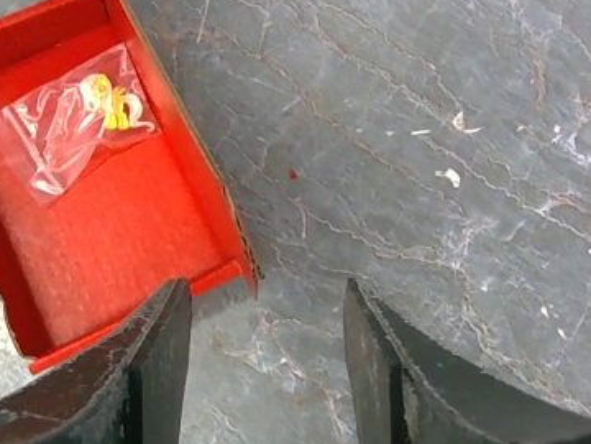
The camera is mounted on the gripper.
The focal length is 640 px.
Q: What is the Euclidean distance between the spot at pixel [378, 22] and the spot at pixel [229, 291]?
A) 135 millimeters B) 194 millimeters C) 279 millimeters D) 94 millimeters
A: A
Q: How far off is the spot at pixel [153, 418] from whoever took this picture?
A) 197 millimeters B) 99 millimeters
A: B
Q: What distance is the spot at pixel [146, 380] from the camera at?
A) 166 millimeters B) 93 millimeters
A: B
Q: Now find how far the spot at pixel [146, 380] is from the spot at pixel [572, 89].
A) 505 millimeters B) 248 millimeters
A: B
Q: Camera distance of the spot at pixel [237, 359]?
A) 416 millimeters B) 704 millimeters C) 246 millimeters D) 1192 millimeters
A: C
